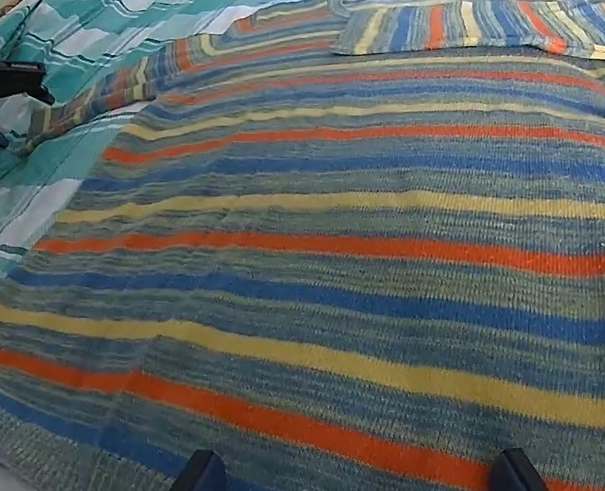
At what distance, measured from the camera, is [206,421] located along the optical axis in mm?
136

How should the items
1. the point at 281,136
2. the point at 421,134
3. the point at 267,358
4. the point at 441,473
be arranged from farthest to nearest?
the point at 281,136 > the point at 421,134 > the point at 267,358 > the point at 441,473

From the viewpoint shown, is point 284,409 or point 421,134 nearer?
point 284,409

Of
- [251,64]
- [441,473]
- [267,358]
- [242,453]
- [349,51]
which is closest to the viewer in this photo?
[441,473]

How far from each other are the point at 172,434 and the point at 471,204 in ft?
0.46

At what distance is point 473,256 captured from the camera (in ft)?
0.49

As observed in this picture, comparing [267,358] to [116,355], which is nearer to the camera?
[267,358]

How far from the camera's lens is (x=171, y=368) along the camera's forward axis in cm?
15.7

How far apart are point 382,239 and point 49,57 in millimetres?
701

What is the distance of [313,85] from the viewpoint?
292 millimetres

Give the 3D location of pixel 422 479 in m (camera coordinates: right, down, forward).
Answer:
(0.031, 0.060, 0.102)

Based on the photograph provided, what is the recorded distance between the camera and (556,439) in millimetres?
97

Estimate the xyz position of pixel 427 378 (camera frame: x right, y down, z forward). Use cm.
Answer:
(3.7, 3.8, 12.3)

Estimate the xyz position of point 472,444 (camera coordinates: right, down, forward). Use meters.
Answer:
(0.045, 0.052, 0.104)

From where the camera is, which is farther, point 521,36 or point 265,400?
point 521,36

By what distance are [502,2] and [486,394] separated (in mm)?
370

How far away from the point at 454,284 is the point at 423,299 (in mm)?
12

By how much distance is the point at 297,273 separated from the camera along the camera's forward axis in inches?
6.75

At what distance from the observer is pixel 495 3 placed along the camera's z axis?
336 mm

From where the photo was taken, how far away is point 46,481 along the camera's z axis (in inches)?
5.61

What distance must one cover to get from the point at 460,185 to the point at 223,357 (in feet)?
0.38

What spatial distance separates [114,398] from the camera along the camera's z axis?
15.8cm

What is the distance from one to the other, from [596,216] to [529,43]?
187 millimetres
